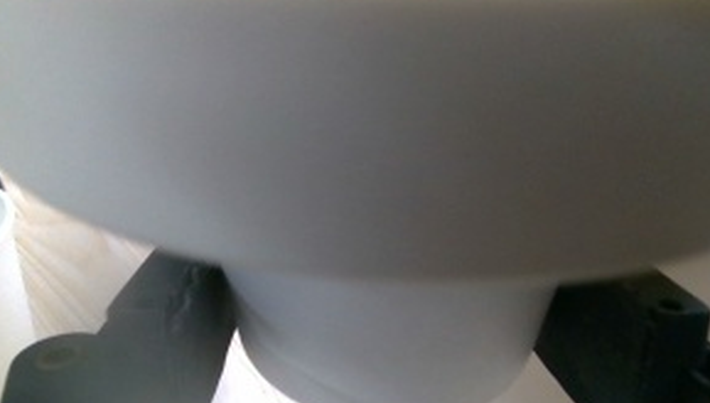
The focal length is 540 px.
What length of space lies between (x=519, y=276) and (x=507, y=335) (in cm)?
3.1

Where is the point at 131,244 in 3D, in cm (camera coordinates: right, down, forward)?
(-13.7, 2.6, 32.0)

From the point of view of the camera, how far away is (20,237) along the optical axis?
12.73 inches

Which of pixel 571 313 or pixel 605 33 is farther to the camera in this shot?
pixel 571 313

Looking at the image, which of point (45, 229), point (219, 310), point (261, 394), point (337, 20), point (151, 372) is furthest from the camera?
point (45, 229)

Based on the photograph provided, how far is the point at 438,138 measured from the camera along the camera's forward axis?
4.5cm

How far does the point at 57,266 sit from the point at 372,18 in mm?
315

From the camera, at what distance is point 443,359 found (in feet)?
0.256

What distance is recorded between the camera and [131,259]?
30.7 centimetres

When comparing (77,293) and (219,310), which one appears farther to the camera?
(77,293)

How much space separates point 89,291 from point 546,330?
261mm

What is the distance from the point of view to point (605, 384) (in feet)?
0.253

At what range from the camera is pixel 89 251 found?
312 mm

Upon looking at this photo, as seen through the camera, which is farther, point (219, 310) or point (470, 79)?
point (219, 310)

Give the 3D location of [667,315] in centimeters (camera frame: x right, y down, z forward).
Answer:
(3.9, 1.5, 6.8)

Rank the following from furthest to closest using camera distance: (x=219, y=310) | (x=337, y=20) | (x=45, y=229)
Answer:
(x=45, y=229), (x=219, y=310), (x=337, y=20)

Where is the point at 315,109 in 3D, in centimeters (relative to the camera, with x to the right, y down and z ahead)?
(-0.3, -0.7, 4.3)

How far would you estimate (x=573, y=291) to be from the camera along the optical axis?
0.084 metres

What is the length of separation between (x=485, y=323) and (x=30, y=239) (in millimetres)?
330

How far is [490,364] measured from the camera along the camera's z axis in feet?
0.275

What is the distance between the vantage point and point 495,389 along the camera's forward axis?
90 mm
